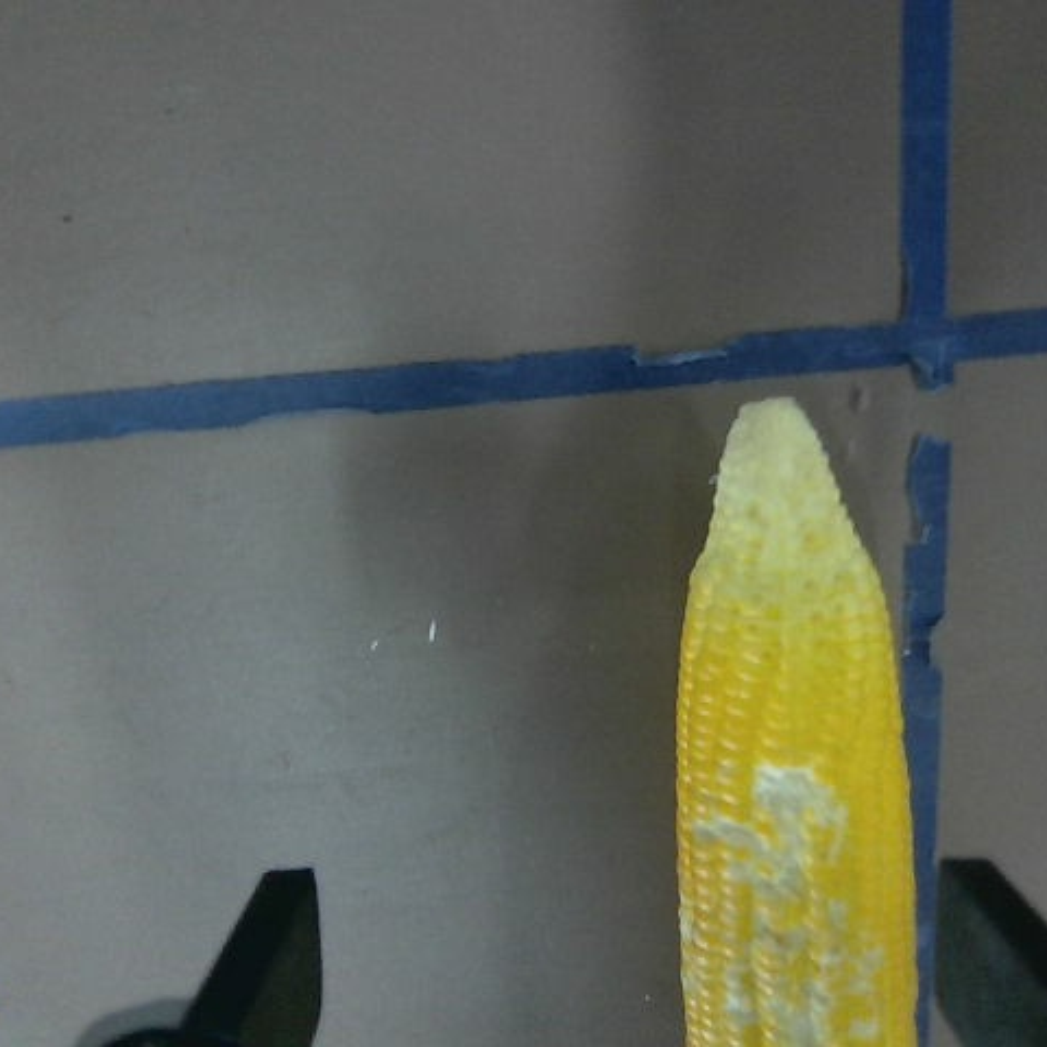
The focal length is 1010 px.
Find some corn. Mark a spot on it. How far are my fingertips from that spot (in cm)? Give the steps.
Where the fingertips would meet: at (618, 890), depth ≈ 16.0 cm
Corn: at (792, 827), depth ≈ 15.4 cm
Forward = object depth − fingertip depth = 15.4 − 16.0 = -0.6 cm
Right of the fingertips ≈ 2.6 cm
Down from the fingertips ≈ -1.2 cm
Distance = √(forward² + right² + down²) = √((-0.6)² + 2.6² + (-1.2)²) = 2.9 cm
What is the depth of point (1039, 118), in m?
0.166
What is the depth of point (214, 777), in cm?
19.8
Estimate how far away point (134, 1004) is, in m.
0.211
